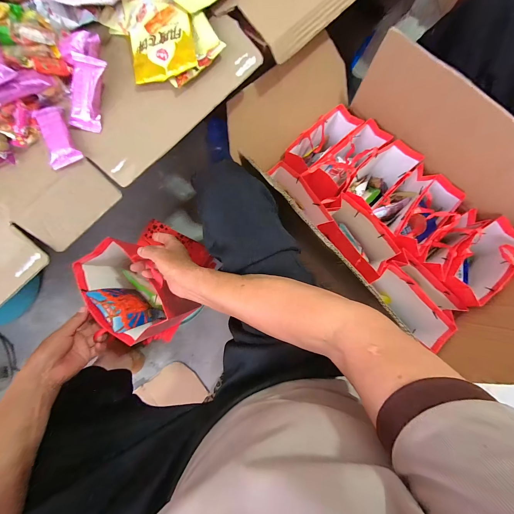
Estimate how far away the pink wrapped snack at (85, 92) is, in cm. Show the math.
Edge pixels: (88, 55), (83, 130)
True span ≈ 11.3 cm
Apparent span = √((88 − 83)² + (130 − 55)²) = 75 px
Focal length ≈ 250 px
Distance = focal length × true span ÷ apparent span = 250 × 11.3 ÷ 75 = 37.7 cm
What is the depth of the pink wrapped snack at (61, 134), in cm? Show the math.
Edge pixels: (44, 107), (69, 165)
True span ≈ 9.5 cm
Apparent span = √((69 − 44)² + (165 − 107)²) = 63 px
Distance = focal length × true span ÷ apparent span = 250 × 9.5 ÷ 63 = 37.7 cm
